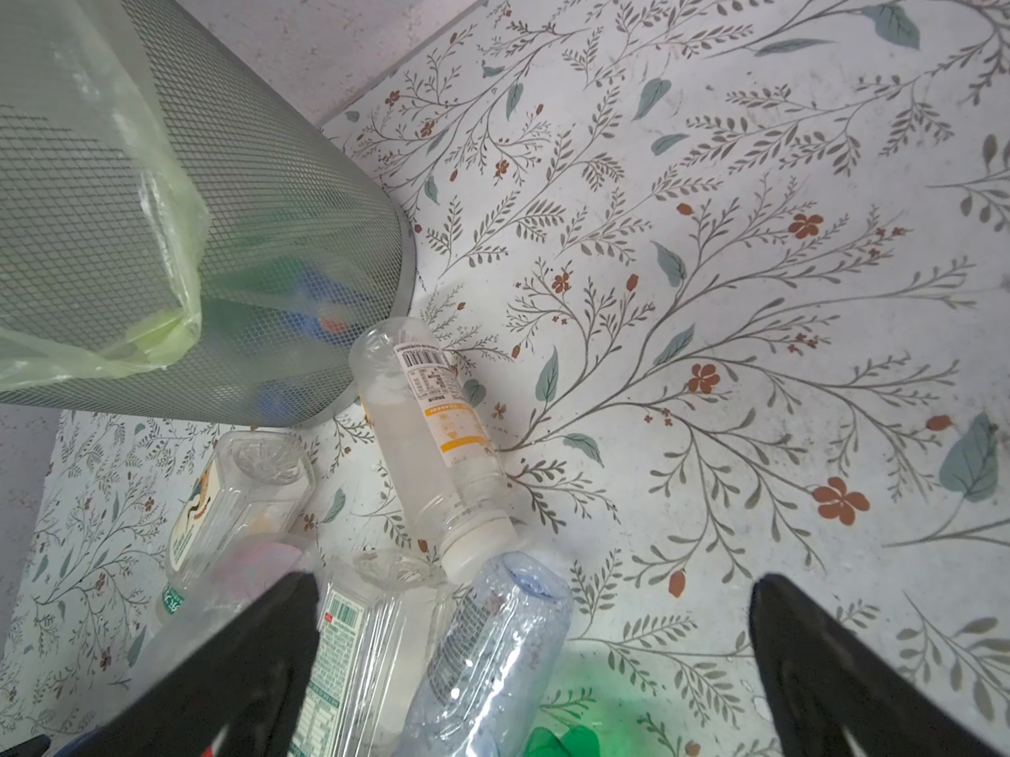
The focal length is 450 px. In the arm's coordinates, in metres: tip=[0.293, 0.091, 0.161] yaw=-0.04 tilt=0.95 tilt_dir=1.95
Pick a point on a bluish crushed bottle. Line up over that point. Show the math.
Bluish crushed bottle: at (489, 668)
Going straight down, the gripper lands at: (686, 561)
Gap right in the image ≈ -0.077 m
Gap up in the image ≈ -0.039 m
Image right, in the arm's axes = (cos(yaw), sin(yaw)) = (cos(-0.04), sin(-0.04)) = (0.999, -0.040)
Image up, in the arm's axes = (-sin(yaw), cos(yaw)) = (0.040, 0.999)
Move = gap right * image right + gap up * image up = -0.077 * (0.999, -0.040) + (-0.039) * (0.040, 0.999) = (-0.078, -0.036) m
Goal = tip + move = (0.293, 0.091) + (-0.078, -0.036) = (0.215, 0.055) m
Distance to move = sqrt((-0.078)^2 + (-0.036)^2) = 0.086 m
Lined up before the move (within 0.02 m)? 0.086 >= 0.02, so no
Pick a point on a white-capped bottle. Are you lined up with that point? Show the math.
White-capped bottle: at (431, 436)
Going straight down, the gripper lands at: (686, 561)
Gap right in the image ≈ -0.113 m
Gap up in the image ≈ 0.059 m
Image right, in the arm's axes = (cos(yaw), sin(yaw)) = (cos(-0.04), sin(-0.04)) = (0.999, -0.040)
Image up, in the arm's axes = (-sin(yaw), cos(yaw)) = (0.040, 0.999)
Move = gap right * image right + gap up * image up = -0.113 * (0.999, -0.040) + 0.059 * (0.040, 0.999) = (-0.111, 0.063) m
Goal = tip + move = (0.293, 0.091) + (-0.111, 0.063) = (0.182, 0.154) m
Distance to move = sqrt((-0.111)^2 + 0.063^2) = 0.128 m
Lined up (within 0.02 m)? 0.128 >= 0.02, so no
